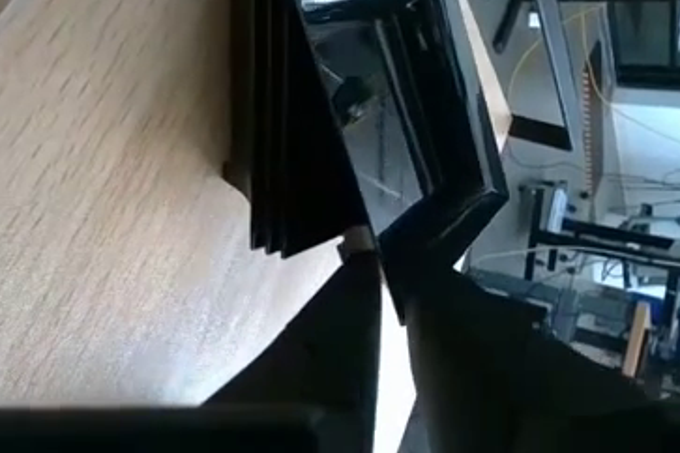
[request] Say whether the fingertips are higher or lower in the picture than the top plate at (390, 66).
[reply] lower
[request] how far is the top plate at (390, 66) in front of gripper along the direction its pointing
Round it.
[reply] 4 cm
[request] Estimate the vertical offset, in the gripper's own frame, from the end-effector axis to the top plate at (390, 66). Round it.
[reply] 3 cm up
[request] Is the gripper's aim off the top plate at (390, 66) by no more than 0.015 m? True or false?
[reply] false
